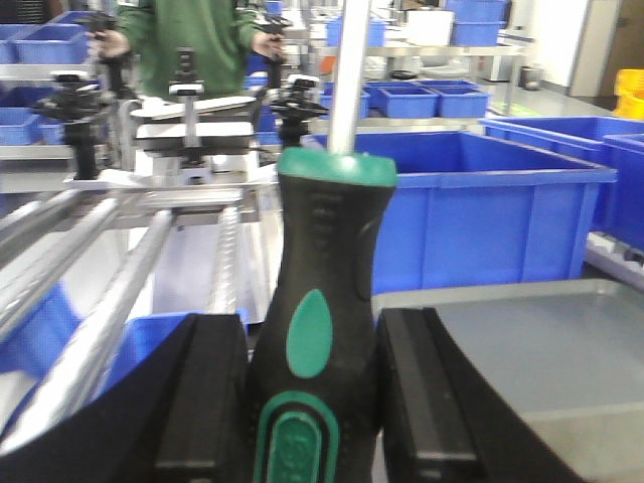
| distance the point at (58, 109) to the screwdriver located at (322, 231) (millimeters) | 1303 |
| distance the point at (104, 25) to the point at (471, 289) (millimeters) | 1544 |
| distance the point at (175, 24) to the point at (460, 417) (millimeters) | 2017 |
